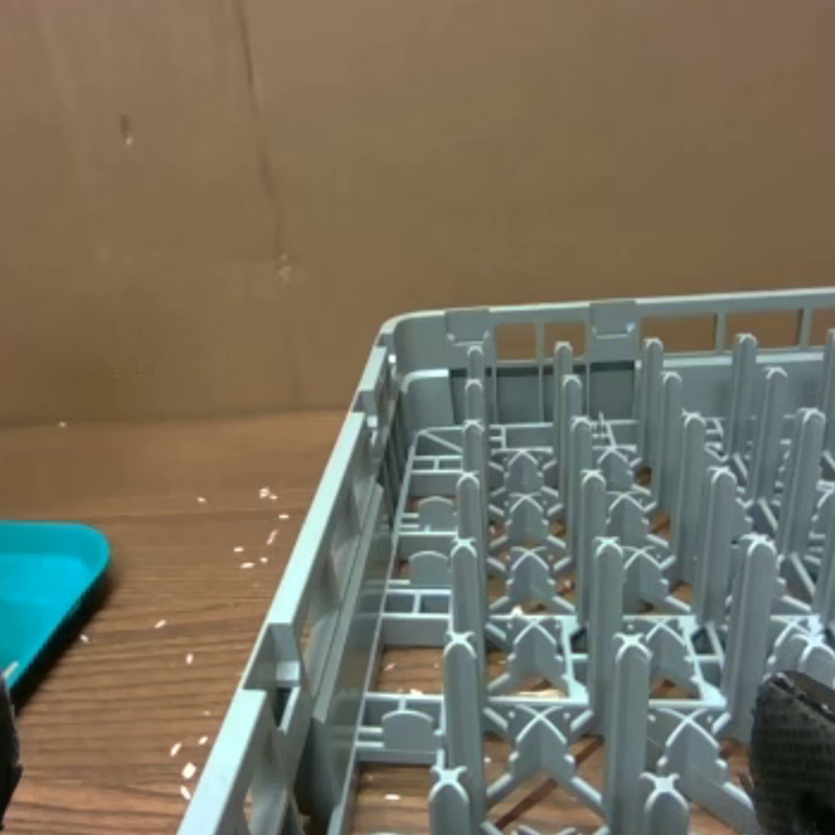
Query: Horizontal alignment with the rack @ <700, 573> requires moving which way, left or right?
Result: right
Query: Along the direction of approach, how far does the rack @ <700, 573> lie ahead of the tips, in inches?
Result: about 8.4 inches
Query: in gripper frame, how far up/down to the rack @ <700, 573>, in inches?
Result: 5.2 inches down
